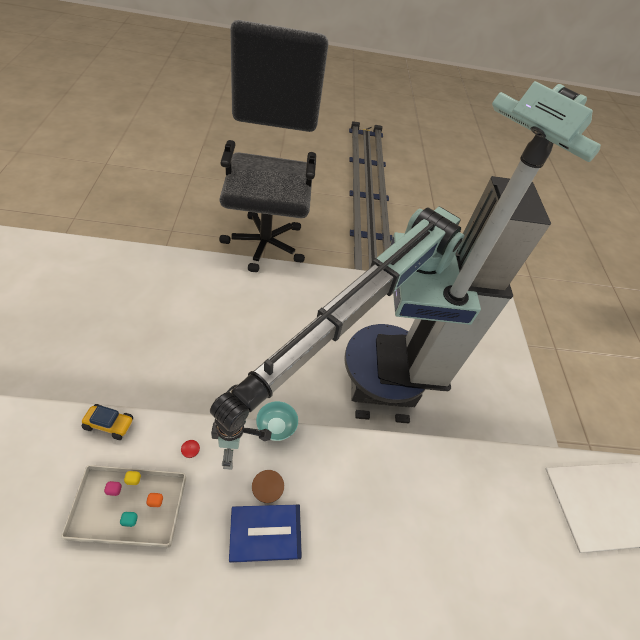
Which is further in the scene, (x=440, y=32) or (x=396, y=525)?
(x=440, y=32)

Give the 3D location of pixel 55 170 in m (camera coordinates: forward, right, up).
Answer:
(3.077, -1.805, 1.020)

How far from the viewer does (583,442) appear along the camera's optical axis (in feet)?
7.64

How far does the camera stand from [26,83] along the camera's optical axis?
12.110 ft

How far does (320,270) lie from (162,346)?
103.4 centimetres

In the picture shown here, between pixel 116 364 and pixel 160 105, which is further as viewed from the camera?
pixel 160 105

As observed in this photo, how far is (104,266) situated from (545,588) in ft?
8.17

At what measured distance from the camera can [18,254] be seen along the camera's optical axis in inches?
99.50

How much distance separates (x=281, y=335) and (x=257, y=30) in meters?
1.46

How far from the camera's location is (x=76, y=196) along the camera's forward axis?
294.7cm

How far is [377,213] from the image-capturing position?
3.27 metres

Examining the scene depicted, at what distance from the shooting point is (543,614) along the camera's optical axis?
115.0 centimetres

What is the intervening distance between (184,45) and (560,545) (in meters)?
5.10

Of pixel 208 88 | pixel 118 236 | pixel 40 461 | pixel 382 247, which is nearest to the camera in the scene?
pixel 40 461

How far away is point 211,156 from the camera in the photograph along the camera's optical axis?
3.42 meters

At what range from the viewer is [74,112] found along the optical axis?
353.0 centimetres

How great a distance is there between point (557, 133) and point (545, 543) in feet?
3.53

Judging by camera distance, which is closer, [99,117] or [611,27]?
[99,117]

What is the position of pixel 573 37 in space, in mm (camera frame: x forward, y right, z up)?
(4936, 2775, 3093)

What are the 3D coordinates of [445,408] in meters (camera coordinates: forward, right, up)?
(2.290, 0.637, -0.449)

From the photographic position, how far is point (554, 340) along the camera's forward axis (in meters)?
2.74

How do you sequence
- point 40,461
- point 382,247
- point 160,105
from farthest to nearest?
1. point 160,105
2. point 382,247
3. point 40,461

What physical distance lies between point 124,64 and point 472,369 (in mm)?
4033
